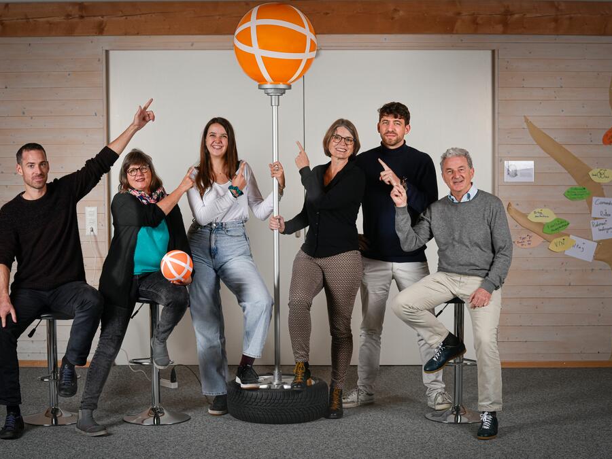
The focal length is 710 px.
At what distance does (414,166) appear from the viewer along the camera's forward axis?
376 centimetres

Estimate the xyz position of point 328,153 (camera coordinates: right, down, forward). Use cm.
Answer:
(11, -39, 368)

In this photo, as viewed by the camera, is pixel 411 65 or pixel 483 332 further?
pixel 411 65

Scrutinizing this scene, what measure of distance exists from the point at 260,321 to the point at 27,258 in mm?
1175

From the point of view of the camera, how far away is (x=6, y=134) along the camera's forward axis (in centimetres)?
486

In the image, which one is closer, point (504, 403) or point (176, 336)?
point (504, 403)

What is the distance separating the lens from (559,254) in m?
4.81

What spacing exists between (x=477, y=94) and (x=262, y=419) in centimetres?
267

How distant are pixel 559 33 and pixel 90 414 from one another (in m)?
3.77

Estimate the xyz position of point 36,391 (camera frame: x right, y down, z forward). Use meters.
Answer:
(-1.57, 0.94, 4.16)

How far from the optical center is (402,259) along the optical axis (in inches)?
147

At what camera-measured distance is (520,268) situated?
4.81 metres

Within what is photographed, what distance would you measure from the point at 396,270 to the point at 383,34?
1.85 meters

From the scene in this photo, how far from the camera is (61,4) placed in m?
4.80

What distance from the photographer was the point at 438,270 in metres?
3.57

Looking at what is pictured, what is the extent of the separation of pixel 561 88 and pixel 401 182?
1.81 m

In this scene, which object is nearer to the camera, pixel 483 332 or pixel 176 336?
pixel 483 332

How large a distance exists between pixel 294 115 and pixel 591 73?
6.67 feet

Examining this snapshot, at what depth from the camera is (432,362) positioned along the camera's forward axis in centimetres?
340

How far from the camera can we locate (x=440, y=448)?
3150 mm

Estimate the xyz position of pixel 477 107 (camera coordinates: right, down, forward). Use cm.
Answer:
(116, -83, 483)
